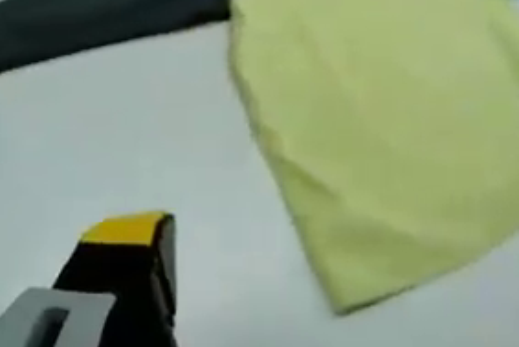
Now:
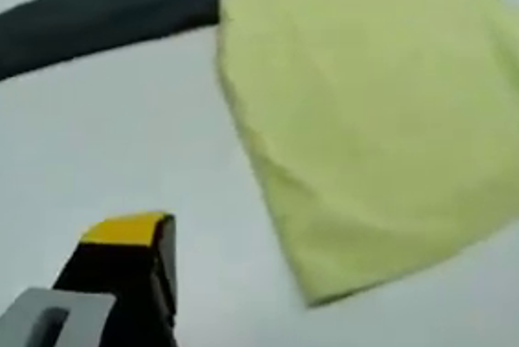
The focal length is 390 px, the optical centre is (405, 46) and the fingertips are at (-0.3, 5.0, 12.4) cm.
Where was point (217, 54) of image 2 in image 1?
[229, 50]
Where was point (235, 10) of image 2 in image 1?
[246, 6]
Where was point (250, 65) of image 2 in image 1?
[263, 62]
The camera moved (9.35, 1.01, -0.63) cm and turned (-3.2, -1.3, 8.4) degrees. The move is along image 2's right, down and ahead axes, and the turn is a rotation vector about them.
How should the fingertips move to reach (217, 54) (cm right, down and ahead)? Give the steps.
In image 1: (229, 50)
Lens distortion: too large to triangulate
Depth by eye ~ 28.2 cm
Right of the camera ~ -14.8 cm
Down from the camera ~ 0.6 cm
Offset = (right, down, depth) - fingertips = (-14.8, 0.6, 28.2) - (-0.3, 5.0, 12.4) = (-14.5, -4.4, 15.8) cm
Between the fingers? no
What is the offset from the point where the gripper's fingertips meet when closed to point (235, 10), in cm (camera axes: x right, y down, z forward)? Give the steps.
In image 1: (246, 6)
Lens distortion: too large to triangulate
Depth by eye ~ 32.3 cm
Right of the camera ~ -15.1 cm
Down from the camera ~ -3.2 cm
Offset = (right, down, depth) - fingertips = (-15.1, -3.2, 32.3) - (-0.3, 5.0, 12.4) = (-14.8, -8.2, 19.9) cm
Between the fingers? no
